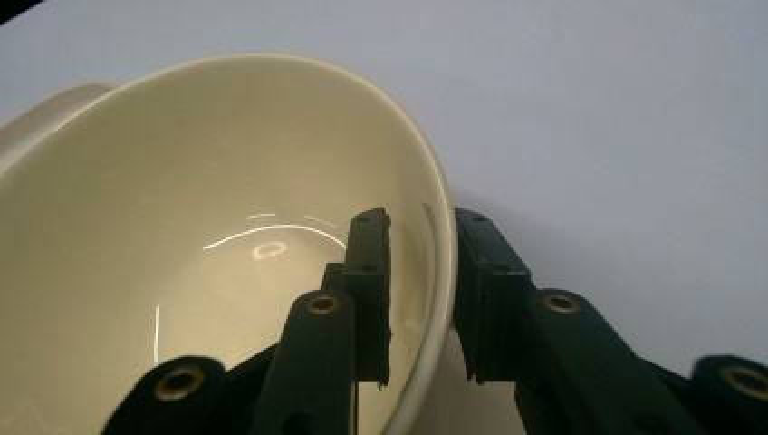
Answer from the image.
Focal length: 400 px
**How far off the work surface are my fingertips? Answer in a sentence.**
To bring its tips level with the work surface, the hand must descend 3.5 cm.

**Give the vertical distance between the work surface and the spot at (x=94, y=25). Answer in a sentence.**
The spot at (x=94, y=25) is 0.0 cm above the work surface.

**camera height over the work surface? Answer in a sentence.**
The lens's height over the work surface is 13.3 cm.

